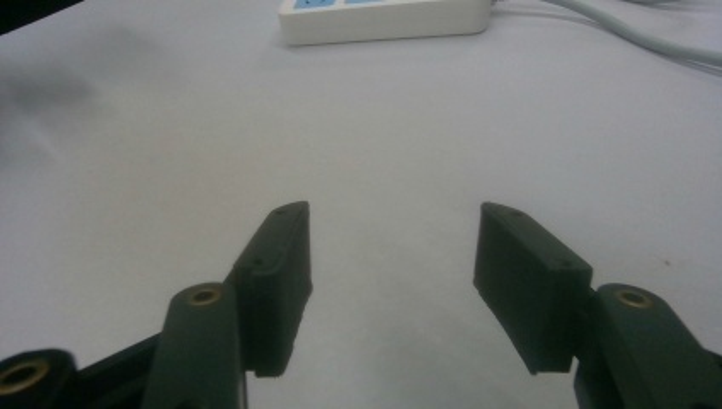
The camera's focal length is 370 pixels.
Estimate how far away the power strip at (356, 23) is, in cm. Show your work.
Actual span: about 16.2 cm
Opposite edges: (280, 23), (487, 23)
Span in pixels = 487 - 280 = 207 px
Distance = focal length * actual span / span in pixels = 370 * 16.2 / 207 = 29.0 cm
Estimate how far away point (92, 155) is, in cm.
25.7
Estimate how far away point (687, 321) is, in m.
0.142
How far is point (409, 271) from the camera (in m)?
0.171
